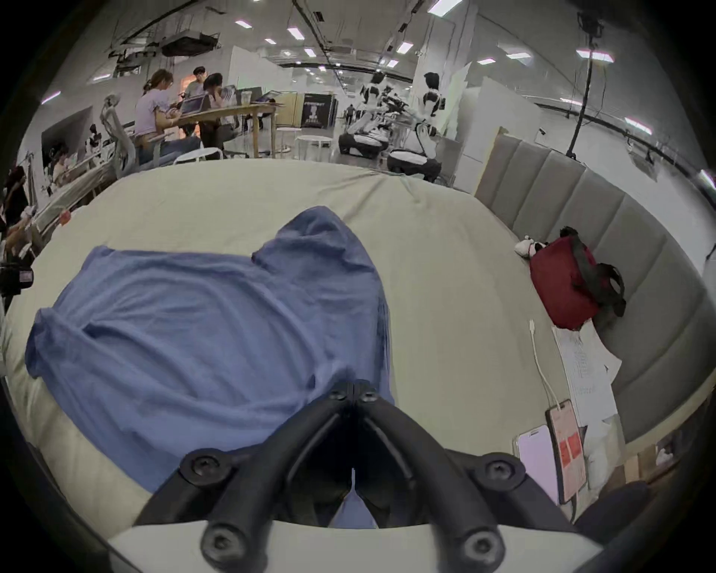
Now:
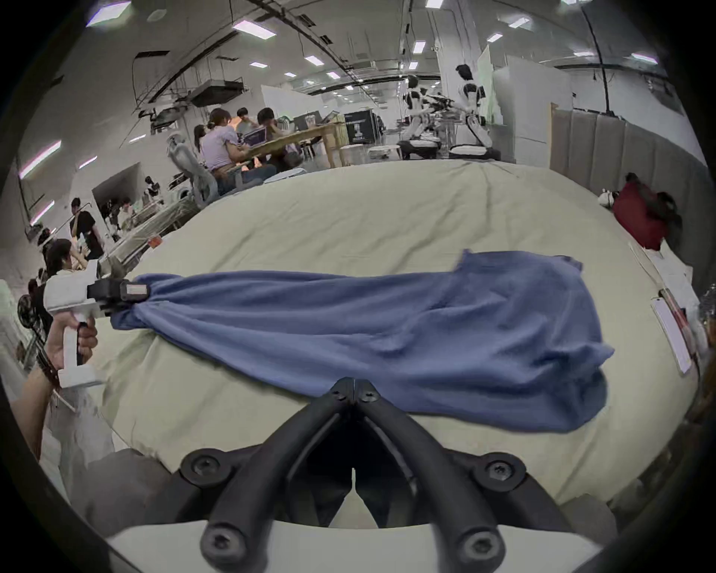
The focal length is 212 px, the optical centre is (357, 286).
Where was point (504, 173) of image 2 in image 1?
[402, 194]
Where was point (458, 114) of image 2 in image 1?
[411, 119]
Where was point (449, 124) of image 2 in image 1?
[402, 127]
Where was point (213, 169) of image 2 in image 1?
[137, 136]
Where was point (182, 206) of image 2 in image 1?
[104, 171]
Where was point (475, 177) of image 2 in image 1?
[355, 194]
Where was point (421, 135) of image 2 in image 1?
[371, 132]
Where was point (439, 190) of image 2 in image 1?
[279, 214]
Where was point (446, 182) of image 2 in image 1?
[302, 201]
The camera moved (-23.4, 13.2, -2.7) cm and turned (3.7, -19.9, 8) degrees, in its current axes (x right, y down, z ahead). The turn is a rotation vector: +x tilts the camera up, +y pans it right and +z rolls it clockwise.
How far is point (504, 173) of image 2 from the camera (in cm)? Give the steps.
Same point in image 1: (402, 194)
Lens distortion: too large to triangulate
Depth ≈ 58.0 cm
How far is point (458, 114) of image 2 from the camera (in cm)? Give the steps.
Same point in image 1: (411, 119)
Lens distortion: too large to triangulate
Depth ≈ 200.3 cm
